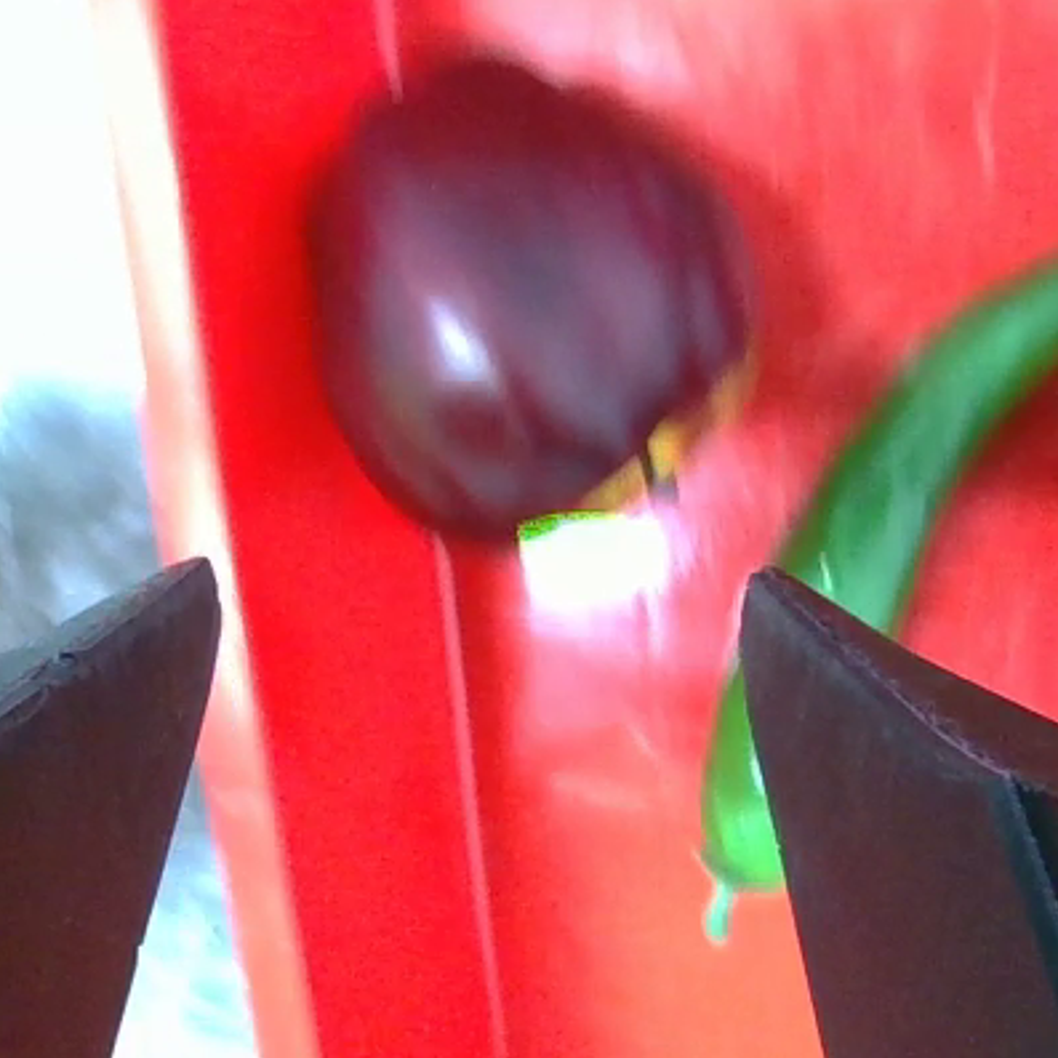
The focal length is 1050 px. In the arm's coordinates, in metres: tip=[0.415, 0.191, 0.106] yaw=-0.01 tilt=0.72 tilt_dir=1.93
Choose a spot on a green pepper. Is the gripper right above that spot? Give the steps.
Green pepper: at (856, 539)
Going straight down, the gripper lands at: (512, 553)
Gap right in the image ≈ 0.052 m
Gap up in the image ≈ -0.004 m
Image right, in the arm's axes = (cos(yaw), sin(yaw)) = (cos(-0.01), sin(-0.01)) = (1.000, -0.010)
Image up, in the arm's axes = (-sin(yaw), cos(yaw)) = (0.010, 1.000)
Move = gap right * image right + gap up * image up = 0.052 * (1.000, -0.010) + (-0.004) * (0.010, 1.000) = (0.052, -0.005) m
Target = tip + move = (0.415, 0.191) + (0.052, -0.005) = (0.467, 0.186) m
Length of the move = sqrt(0.052^2 + (-0.005)^2) = 0.052 m
Lined up (within 0.02 m)? 0.052 >= 0.02, so no
